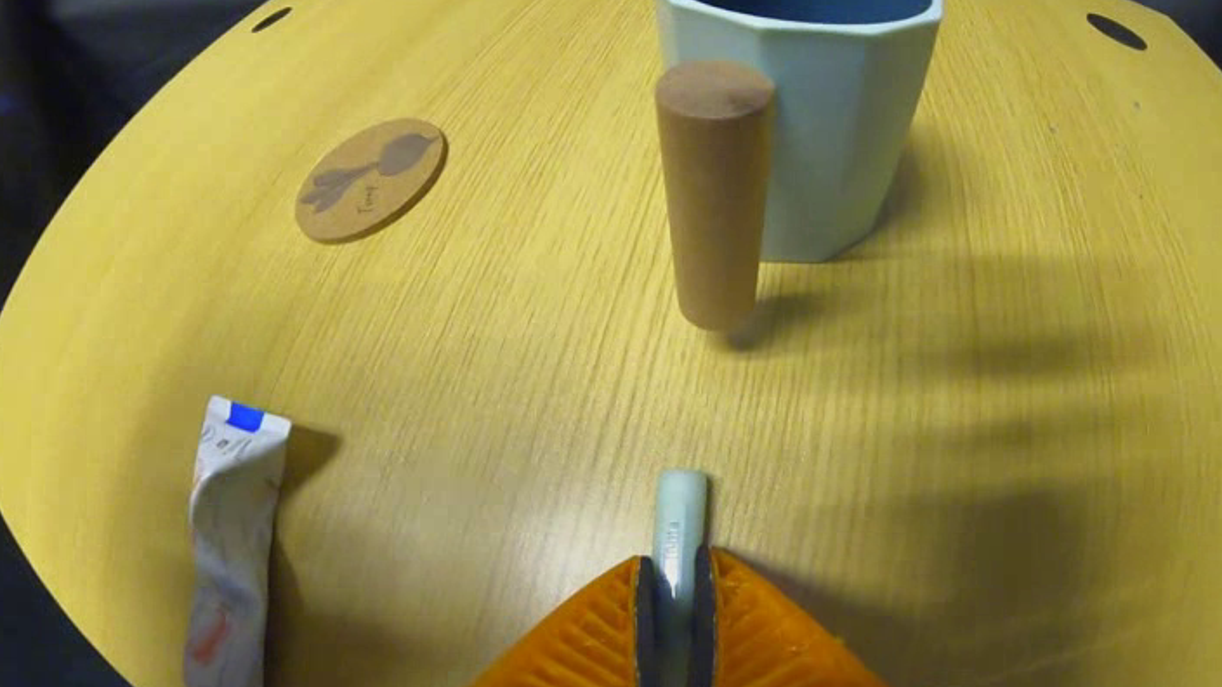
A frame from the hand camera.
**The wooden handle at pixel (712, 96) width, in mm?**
Looks like 21 mm.

